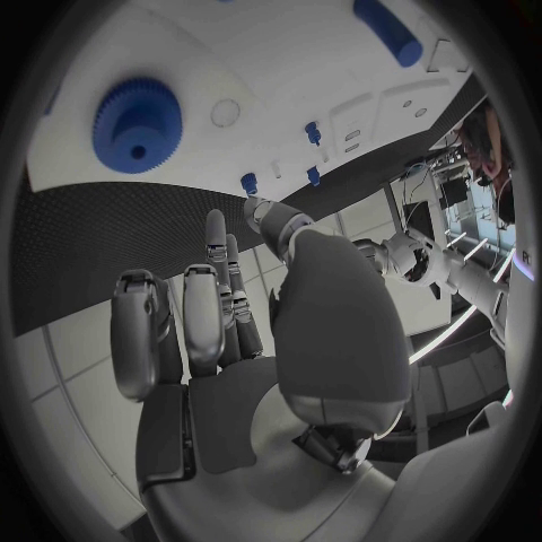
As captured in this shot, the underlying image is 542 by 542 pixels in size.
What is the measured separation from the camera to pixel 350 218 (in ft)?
3.972

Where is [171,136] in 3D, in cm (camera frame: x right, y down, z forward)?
(-6.6, -7.5, 7.7)

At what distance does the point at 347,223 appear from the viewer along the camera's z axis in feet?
4.041

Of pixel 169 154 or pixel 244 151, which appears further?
pixel 244 151

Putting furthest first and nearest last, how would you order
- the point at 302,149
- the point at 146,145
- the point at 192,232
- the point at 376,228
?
1. the point at 376,228
2. the point at 192,232
3. the point at 302,149
4. the point at 146,145

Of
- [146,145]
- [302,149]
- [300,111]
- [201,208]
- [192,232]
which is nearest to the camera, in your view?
[146,145]

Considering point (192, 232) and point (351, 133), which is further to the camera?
point (192, 232)

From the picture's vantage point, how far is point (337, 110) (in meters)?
0.118

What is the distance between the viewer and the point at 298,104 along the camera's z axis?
0.350 ft

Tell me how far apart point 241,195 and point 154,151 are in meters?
0.178

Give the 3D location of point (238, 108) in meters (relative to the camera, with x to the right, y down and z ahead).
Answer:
(-0.022, -0.103, 0.094)

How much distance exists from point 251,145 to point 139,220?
0.174m

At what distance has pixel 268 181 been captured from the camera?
23.7cm

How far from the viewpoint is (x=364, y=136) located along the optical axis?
16.9 cm

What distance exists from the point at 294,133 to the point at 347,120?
0.068 m

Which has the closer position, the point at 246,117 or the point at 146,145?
the point at 146,145

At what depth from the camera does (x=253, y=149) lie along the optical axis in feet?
0.494

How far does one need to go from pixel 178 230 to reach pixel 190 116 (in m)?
0.221

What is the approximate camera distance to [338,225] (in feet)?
4.179

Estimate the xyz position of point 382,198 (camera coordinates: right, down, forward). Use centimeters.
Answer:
(99.2, -49.8, 103.3)

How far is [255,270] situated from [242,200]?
3.493 feet

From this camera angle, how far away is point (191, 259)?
1.729ft
